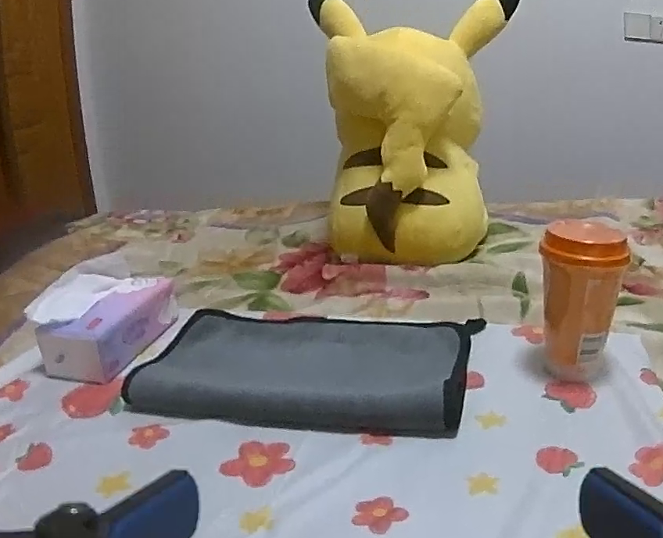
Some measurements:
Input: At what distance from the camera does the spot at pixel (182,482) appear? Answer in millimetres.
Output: about 119 millimetres
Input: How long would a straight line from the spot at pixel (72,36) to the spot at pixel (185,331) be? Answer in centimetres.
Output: about 181.2 centimetres
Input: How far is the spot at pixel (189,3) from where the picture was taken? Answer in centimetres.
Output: about 179.8 centimetres
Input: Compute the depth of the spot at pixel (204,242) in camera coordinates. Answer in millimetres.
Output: about 1049 millimetres
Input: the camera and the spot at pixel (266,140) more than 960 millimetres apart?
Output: yes
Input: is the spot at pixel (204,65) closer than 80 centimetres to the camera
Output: no
